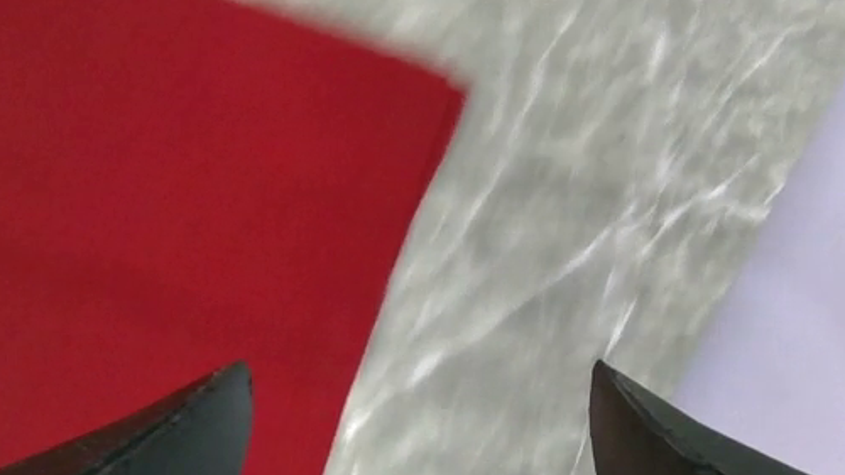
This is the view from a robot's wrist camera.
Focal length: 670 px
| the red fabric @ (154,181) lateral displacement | Left: 9.9 cm |
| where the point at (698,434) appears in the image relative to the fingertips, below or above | Below |
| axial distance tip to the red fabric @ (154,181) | 10.4 cm |
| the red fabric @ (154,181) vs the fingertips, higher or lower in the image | Higher |
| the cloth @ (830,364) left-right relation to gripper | Right |
